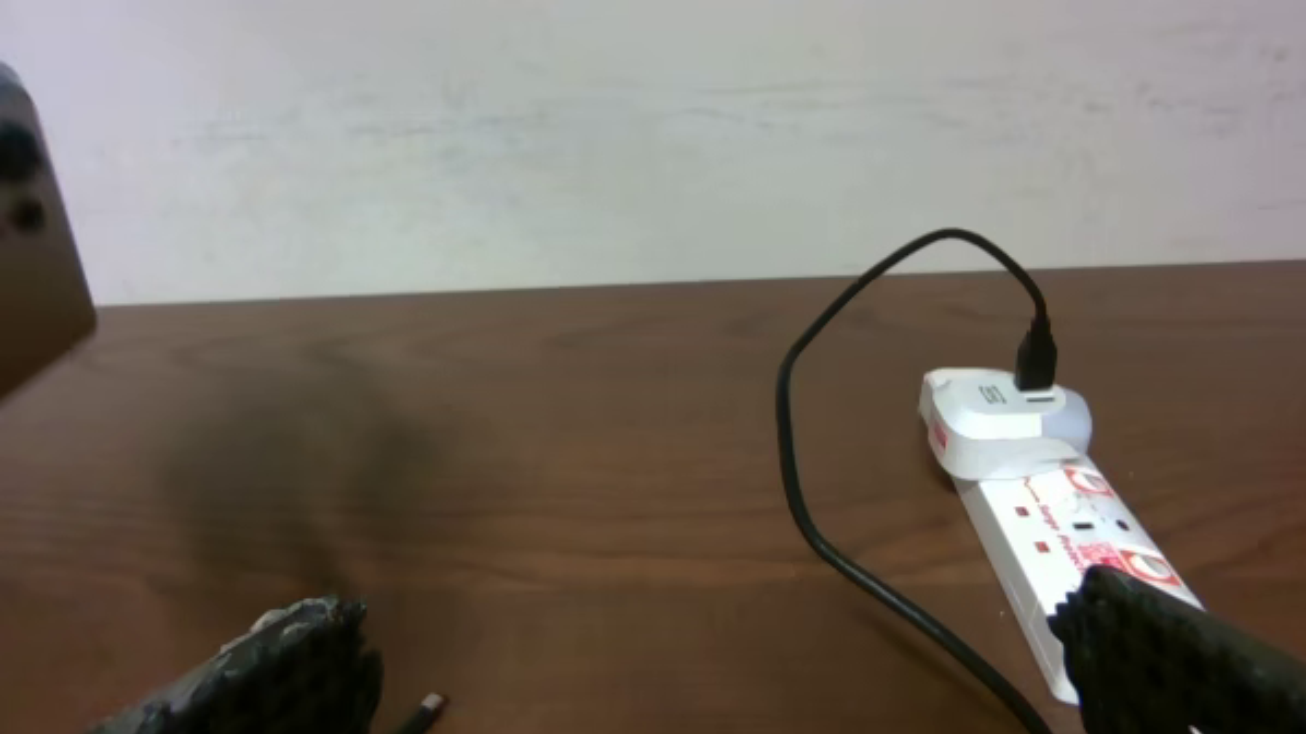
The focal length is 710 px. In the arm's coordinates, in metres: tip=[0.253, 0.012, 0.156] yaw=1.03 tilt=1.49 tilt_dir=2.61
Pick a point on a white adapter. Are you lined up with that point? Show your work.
White adapter: at (1055, 523)
Going straight down, the gripper lands: below the image
Gap right in the image: about 0.146 m
Gap up in the image: about 0.166 m
Image right, in the arm's axes = (cos(yaw), sin(yaw)) = (cos(1.03), sin(1.03)) = (0.515, 0.857)
Image up, in the arm's axes = (-sin(yaw), cos(yaw)) = (-0.857, 0.515)
Move = gap right * image right + gap up * image up = 0.146 * (0.515, 0.857) + 0.166 * (-0.857, 0.515) = (-0.067, 0.211) m
New position = tip + move = (0.253, 0.012) + (-0.067, 0.211) = (0.186, 0.223) m
Distance to move = sqrt((-0.067)^2 + 0.211^2) = 0.221 m
Lined up (within 0.02 m)? 0.221 >= 0.02, so no
